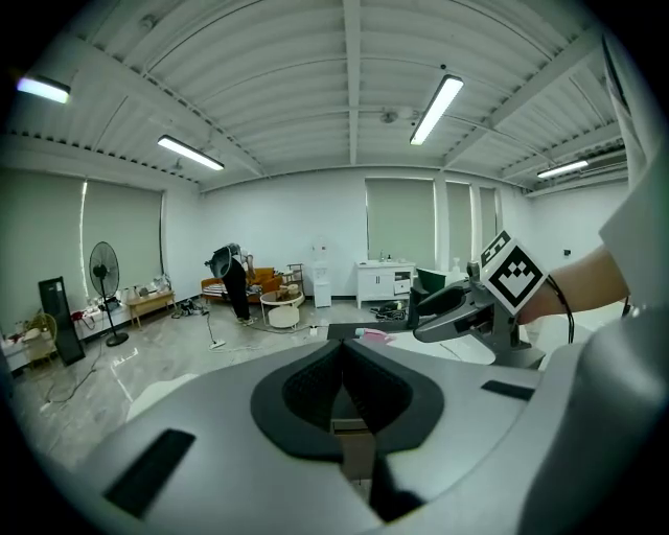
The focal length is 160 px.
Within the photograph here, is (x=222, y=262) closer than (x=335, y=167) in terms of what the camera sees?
Yes

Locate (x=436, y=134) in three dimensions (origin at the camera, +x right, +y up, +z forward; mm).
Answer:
(1587, 2090, 1801)

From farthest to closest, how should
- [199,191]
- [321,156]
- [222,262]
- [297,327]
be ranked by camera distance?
[199,191] → [321,156] → [297,327] → [222,262]

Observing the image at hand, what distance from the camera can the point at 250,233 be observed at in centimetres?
320.2

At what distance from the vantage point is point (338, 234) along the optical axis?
314.0 cm

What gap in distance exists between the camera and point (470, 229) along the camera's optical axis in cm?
300.6

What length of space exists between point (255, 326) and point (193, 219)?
3106mm

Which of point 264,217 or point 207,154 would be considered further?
point 264,217

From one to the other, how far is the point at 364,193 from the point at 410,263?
5.420 feet

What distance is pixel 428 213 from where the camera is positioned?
3048 millimetres

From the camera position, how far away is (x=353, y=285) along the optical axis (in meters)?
3.242

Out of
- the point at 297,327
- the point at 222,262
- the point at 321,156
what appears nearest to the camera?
the point at 222,262

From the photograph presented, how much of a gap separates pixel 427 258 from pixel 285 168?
3.527 metres

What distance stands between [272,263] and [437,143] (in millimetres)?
3963

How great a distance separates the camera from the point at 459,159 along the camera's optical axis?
2.379 meters

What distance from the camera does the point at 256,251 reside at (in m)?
3.248

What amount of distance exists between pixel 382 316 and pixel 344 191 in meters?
2.447

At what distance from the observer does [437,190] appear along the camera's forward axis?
287.9cm

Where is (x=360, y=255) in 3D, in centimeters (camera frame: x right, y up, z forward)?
(48.9, 21.4, 317.4)

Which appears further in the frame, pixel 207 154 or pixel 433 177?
pixel 433 177

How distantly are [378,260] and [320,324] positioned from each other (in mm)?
1751

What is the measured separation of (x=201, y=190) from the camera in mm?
2962

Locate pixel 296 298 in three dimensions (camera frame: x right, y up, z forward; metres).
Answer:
(-0.603, -0.493, 2.323)
